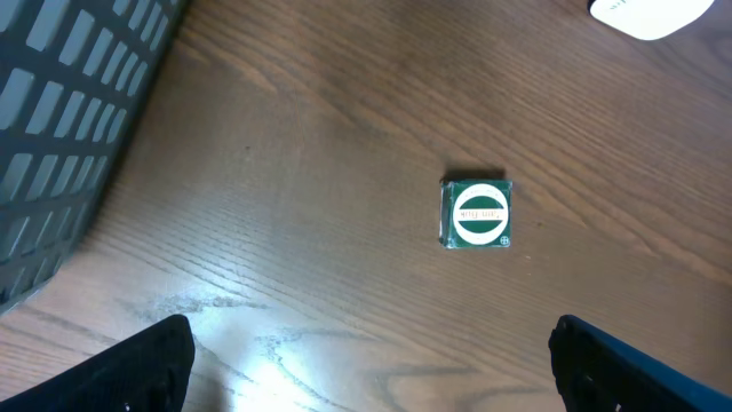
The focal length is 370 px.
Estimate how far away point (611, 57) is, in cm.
38.7
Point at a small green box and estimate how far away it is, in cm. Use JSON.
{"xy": [476, 199], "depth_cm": 34.2}
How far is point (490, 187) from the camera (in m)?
0.344
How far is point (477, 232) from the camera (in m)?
0.346
